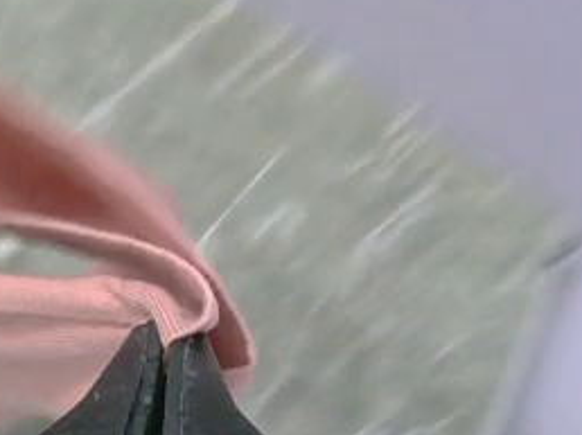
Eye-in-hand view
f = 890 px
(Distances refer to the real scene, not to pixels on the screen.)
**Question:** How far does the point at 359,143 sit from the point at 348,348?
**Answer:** 0.163 m.

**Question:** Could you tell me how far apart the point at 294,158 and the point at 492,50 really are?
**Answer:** 0.160 m.

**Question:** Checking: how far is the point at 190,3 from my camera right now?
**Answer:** 0.681 m.

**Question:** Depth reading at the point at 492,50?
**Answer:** 0.641 m.

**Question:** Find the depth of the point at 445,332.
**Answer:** 0.683 m.

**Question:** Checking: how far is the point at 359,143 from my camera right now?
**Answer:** 0.704 m.

